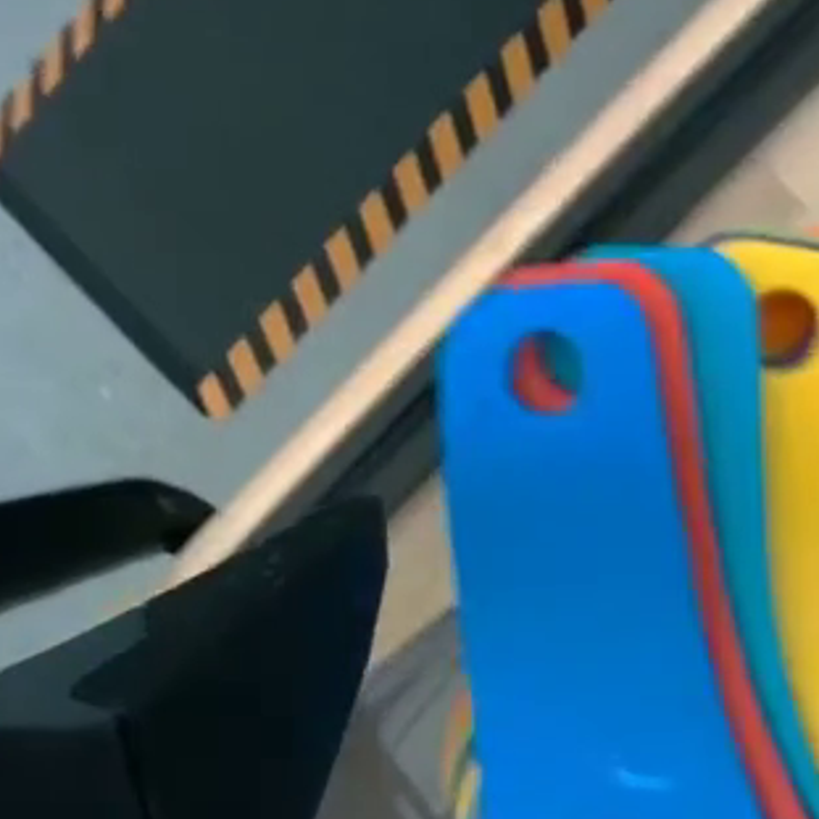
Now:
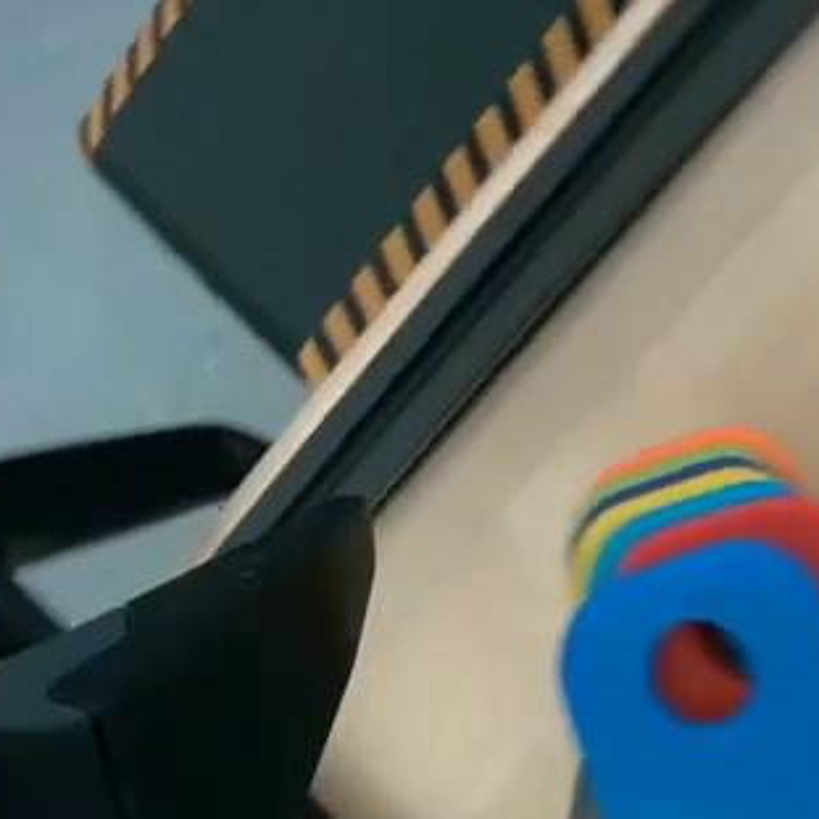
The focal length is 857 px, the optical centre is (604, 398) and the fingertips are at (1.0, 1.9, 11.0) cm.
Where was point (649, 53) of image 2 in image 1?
[614, 174]
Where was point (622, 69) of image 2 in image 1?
[591, 188]
